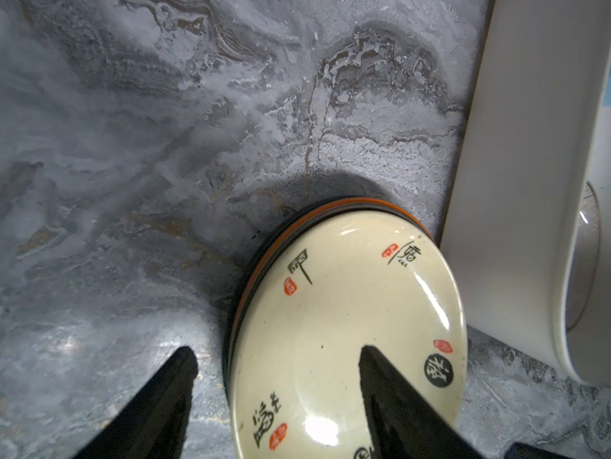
Along the camera's viewing axis, the spot at x=532, y=101 is 0.174 m out.
The depth offset of the spot at x=493, y=392 relative to the spot at x=348, y=247 is 0.128 m.
The z-distance from the camera to the spot at x=69, y=58 is 0.096 m.
In camera coordinates, the spot at x=329, y=48 has a depth of 0.156 m.
A string stretched from the spot at x=493, y=392 to the spot at x=348, y=247 would measure 0.243 m.
